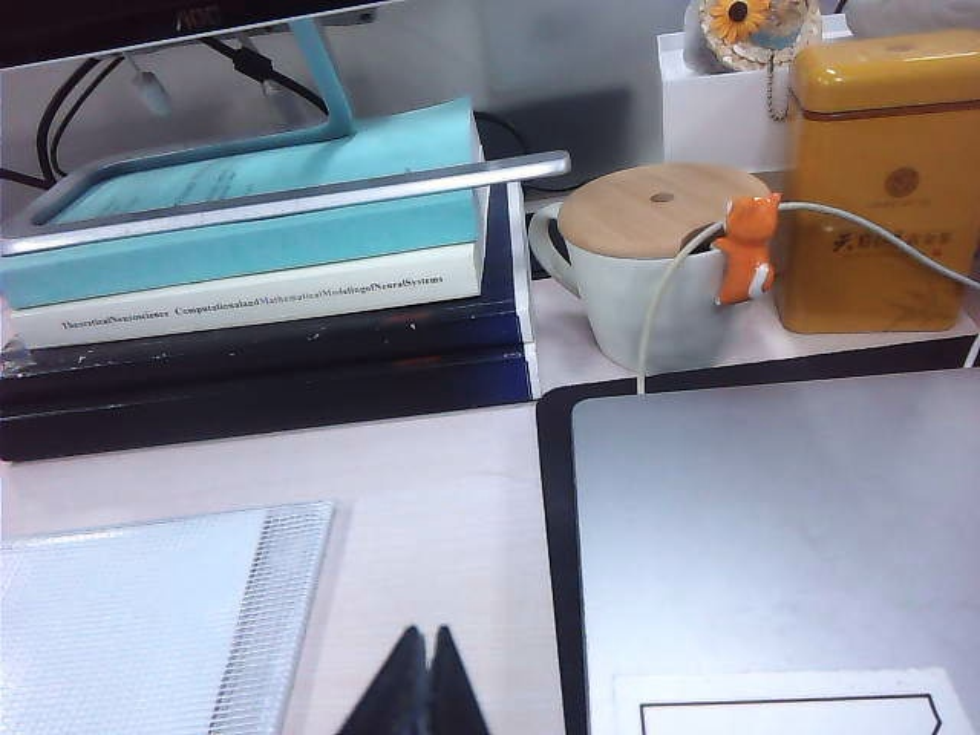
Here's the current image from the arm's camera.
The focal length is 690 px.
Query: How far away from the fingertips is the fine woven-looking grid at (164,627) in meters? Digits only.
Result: 0.222
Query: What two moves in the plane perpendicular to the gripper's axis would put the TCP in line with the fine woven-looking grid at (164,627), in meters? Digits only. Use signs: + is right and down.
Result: -0.123, 0.147
